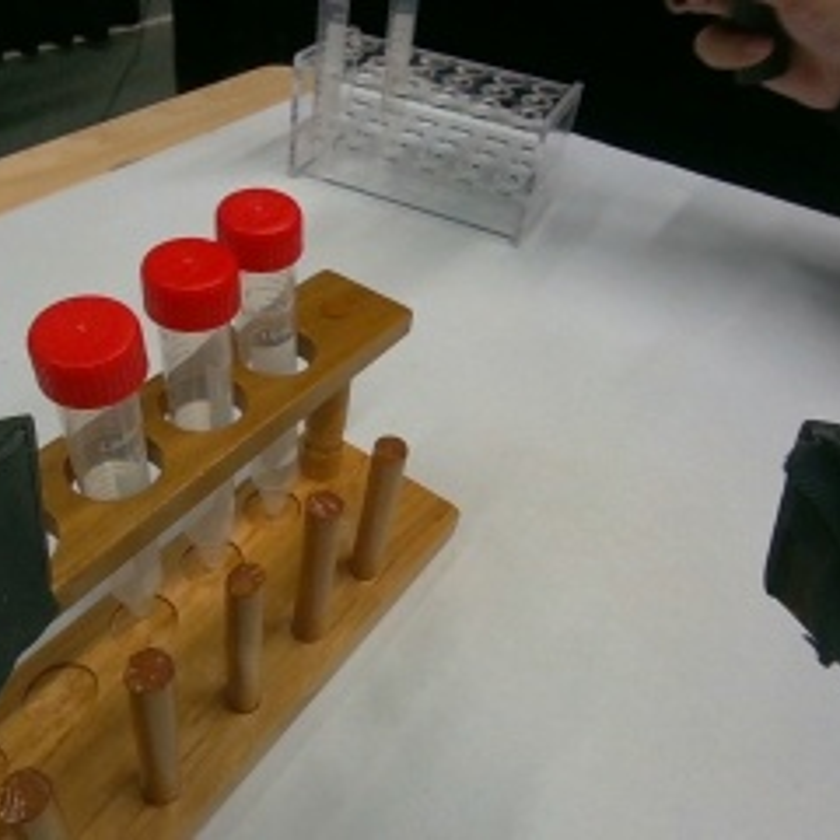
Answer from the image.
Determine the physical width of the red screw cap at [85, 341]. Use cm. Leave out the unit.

2.0

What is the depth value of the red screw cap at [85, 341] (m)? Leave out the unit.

0.139

